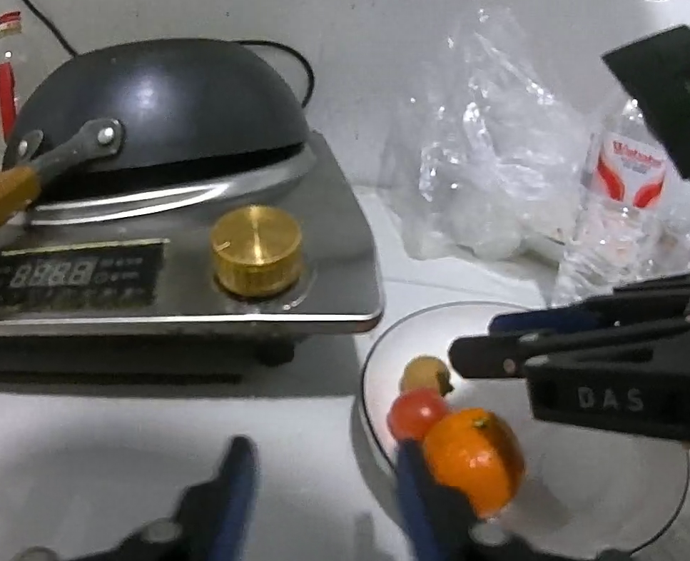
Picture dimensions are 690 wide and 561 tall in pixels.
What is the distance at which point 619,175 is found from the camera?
0.26 meters

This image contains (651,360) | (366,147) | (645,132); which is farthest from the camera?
(366,147)

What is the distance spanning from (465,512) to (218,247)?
0.445 feet

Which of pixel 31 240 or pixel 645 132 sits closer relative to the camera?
pixel 31 240

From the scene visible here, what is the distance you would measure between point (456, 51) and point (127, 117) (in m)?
0.28

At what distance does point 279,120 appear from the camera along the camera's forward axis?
0.35m

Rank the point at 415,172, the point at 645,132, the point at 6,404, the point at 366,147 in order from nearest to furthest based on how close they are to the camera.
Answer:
the point at 6,404 → the point at 645,132 → the point at 415,172 → the point at 366,147

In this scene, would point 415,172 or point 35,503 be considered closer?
point 35,503

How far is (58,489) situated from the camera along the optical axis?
0.15 meters

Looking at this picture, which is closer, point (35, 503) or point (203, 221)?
point (35, 503)

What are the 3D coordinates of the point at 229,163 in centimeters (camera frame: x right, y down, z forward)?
(-7.9, -8.3, 29.1)

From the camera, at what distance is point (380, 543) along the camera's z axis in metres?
0.15

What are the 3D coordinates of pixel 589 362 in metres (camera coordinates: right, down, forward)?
(0.066, 0.020, 0.102)

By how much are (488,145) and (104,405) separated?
340 millimetres

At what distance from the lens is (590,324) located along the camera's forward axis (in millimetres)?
165

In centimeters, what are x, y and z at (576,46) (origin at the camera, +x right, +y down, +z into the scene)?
(35.1, -36.7, 52.8)

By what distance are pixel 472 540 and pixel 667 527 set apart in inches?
5.14

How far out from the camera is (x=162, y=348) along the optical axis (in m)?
0.24

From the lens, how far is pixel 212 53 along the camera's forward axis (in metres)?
0.32

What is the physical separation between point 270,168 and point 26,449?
0.23 metres

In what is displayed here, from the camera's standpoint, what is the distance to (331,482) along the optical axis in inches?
7.06

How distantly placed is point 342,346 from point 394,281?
0.344 feet

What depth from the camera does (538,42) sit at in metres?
0.53
